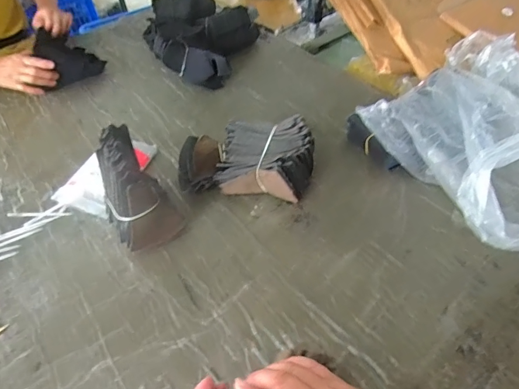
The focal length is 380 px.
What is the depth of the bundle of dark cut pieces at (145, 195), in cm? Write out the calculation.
Opposite edges: (102, 131), (171, 239)
Actual span: about 19.1 cm
Apparent span = sqrt((171 - 102)^2 + (239 - 131)^2) = 128 px
Distance from the camera = focal length * actual span / apparent span = 380 * 19.1 / 128 = 56.7 cm
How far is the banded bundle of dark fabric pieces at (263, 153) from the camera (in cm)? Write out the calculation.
Opposite edges: (217, 164), (313, 163)
Actual span: about 15.5 cm
Apparent span = sqrt((313 - 217)^2 + (164 - 163)^2) = 96 px
Distance from the camera = focal length * actual span / apparent span = 380 * 15.5 / 96 = 61.4 cm
